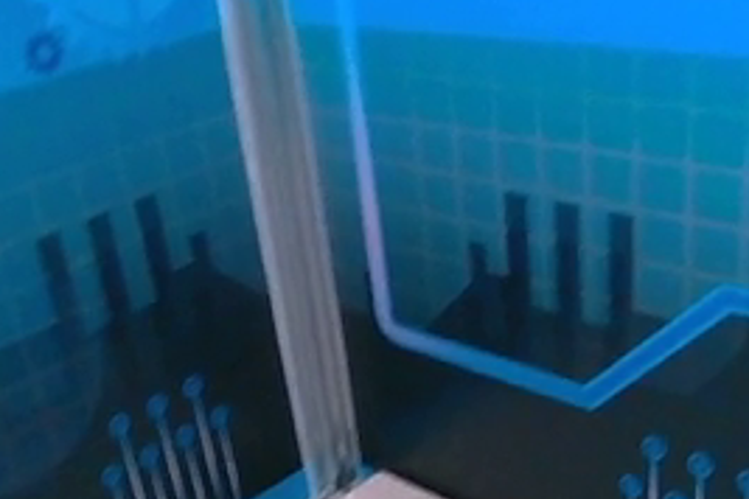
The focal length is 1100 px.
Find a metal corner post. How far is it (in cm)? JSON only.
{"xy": [270, 51], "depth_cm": 86.8}
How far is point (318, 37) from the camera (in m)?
0.853
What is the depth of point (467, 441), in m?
0.919
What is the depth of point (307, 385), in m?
1.001
